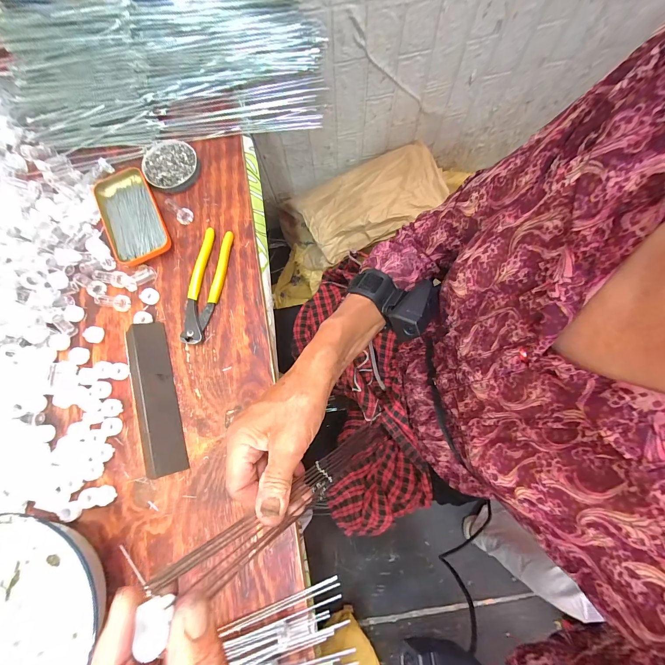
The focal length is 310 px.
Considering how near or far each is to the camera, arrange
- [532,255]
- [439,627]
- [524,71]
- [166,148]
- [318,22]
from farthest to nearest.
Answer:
1. [439,627]
2. [524,71]
3. [318,22]
4. [166,148]
5. [532,255]

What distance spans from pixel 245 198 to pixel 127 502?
0.44 meters

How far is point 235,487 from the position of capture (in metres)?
0.24

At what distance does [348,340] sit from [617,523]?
0.21 meters

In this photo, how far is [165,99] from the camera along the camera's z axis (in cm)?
49.8

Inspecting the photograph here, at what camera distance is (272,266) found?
1.20 m

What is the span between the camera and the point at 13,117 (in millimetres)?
485

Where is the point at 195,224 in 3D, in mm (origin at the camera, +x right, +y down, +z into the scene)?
(-203, -161, 459)

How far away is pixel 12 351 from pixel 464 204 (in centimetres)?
57.0

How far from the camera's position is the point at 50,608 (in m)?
0.36

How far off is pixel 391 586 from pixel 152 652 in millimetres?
1111

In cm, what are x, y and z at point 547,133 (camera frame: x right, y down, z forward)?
(15.8, -14.6, 22.7)

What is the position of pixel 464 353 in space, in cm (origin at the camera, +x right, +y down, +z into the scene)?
(11.9, 1.9, 27.8)

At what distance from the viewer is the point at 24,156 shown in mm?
477

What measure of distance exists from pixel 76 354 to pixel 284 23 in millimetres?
621

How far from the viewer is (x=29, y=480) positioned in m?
0.38

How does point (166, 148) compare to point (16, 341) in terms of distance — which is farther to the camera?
point (166, 148)

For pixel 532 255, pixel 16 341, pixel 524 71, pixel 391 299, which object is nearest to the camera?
pixel 532 255

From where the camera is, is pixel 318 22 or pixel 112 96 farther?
pixel 318 22

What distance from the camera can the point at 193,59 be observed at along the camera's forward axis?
491mm

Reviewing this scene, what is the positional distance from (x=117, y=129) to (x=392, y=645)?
1443 millimetres

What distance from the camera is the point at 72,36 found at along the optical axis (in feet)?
1.53

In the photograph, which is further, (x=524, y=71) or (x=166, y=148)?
(x=524, y=71)
